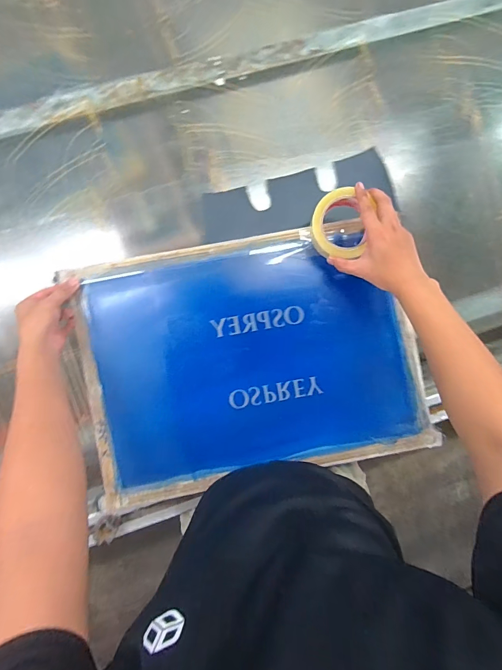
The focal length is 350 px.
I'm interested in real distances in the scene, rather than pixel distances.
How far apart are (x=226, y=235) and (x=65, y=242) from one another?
0.279 meters

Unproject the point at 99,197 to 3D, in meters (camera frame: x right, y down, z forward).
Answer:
(-0.259, -0.234, 0.596)

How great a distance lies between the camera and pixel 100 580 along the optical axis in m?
1.287

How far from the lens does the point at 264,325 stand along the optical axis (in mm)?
589

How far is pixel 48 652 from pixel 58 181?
2.012 ft

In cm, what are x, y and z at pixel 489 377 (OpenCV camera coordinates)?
(26.7, 4.8, 39.1)

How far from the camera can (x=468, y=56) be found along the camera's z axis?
65.2 cm

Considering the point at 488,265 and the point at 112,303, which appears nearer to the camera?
the point at 112,303

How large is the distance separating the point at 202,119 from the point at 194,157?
68 millimetres

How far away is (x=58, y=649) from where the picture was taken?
0.888 feet

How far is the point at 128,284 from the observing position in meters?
0.582

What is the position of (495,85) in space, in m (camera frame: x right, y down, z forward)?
(0.451, -0.460, 0.645)

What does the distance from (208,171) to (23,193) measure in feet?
1.014

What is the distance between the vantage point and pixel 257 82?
24.20 inches

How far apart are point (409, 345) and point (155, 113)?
0.582m

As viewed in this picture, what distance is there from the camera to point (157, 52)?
59.0 centimetres

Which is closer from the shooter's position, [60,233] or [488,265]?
[60,233]

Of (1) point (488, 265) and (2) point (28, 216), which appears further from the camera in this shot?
(1) point (488, 265)

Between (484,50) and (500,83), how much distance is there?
0.071m

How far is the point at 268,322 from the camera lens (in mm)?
589

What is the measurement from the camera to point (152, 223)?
0.614m
